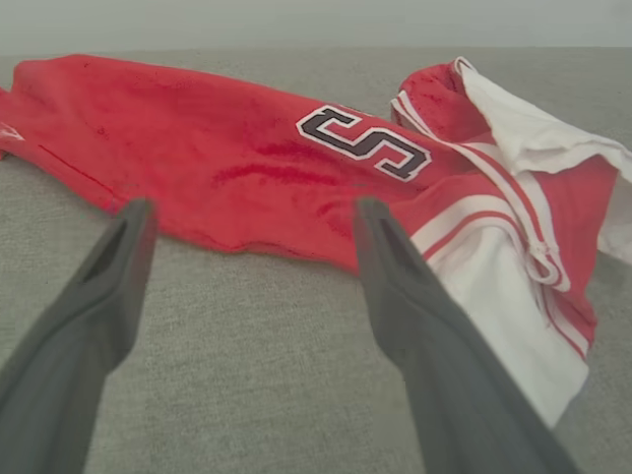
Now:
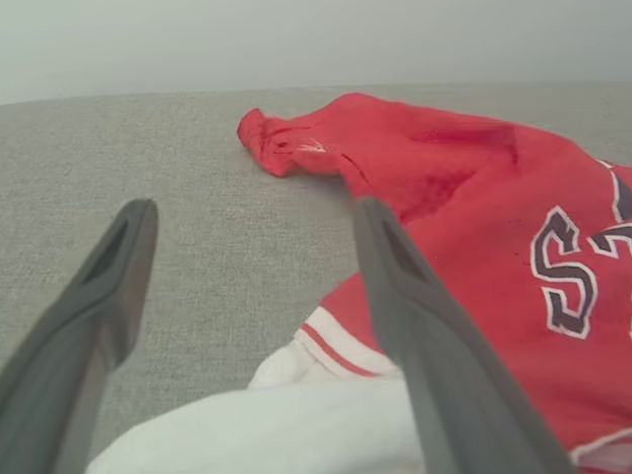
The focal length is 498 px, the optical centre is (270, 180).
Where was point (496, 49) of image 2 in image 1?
[287, 11]
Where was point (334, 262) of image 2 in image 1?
[46, 257]
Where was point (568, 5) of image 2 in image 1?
out of view
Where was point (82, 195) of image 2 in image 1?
out of view
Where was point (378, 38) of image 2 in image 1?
out of view
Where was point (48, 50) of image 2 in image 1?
out of view
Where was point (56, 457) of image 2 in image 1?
on the gripper
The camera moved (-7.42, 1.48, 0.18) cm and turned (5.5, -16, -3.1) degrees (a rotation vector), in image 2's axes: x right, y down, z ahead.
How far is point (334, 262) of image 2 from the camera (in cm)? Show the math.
Same point in image 1: (46, 257)
Lens distortion: small
Without the rotation = (46, 257) rotated by (-5.5, 16, 3.1) degrees = (191, 291)
Disparity in x = 191 - 334 = -143 px
Pixels from centre = 191 - 270 = -79 px
Depth = (focal length * move right - pixels from centre * move ahead) / disparity = (498 * (-7.42) - (-79) * 0.18) / (-143) = (-3695.16 - (-14.22)) / (-143) = -3680.94 / (-143) = 25.7 cm
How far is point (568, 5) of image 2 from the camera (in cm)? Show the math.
Same point in image 1: out of view, so can't triangulate
Estimated depth ~ 57.7 cm
